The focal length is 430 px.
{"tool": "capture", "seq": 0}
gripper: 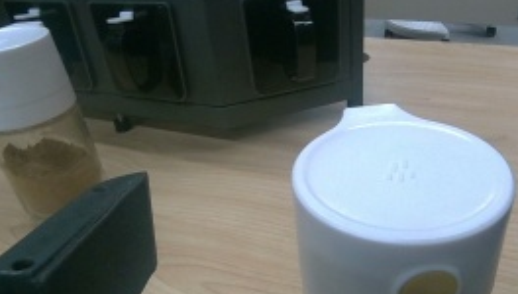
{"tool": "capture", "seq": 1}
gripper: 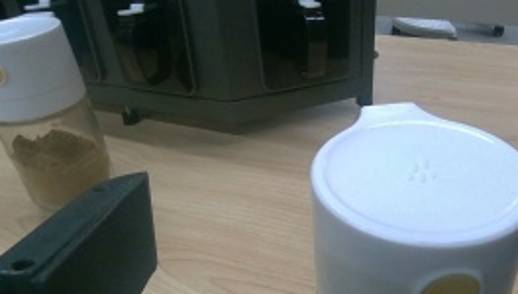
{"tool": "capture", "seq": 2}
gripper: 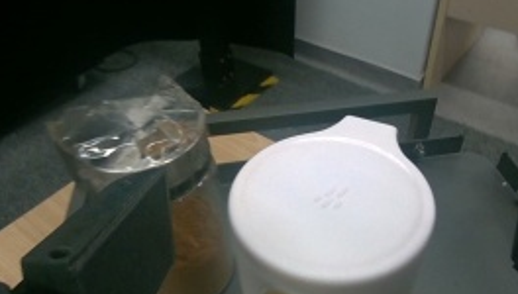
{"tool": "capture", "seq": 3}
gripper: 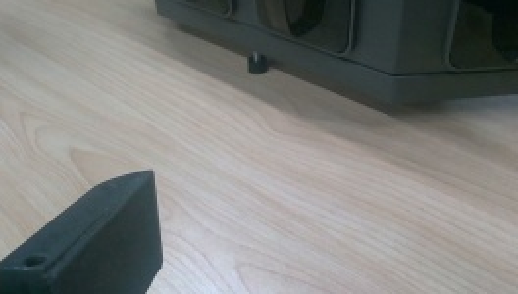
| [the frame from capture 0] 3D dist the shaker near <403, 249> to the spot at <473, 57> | 50.3 cm |
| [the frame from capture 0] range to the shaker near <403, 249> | 8.4 cm |
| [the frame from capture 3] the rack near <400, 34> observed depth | 18.3 cm |
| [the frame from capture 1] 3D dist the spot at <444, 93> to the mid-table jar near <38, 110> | 35.8 cm |
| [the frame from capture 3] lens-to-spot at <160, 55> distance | 30.1 cm |
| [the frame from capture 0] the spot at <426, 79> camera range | 46.2 cm |
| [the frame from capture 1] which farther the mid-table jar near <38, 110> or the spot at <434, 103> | the spot at <434, 103> |
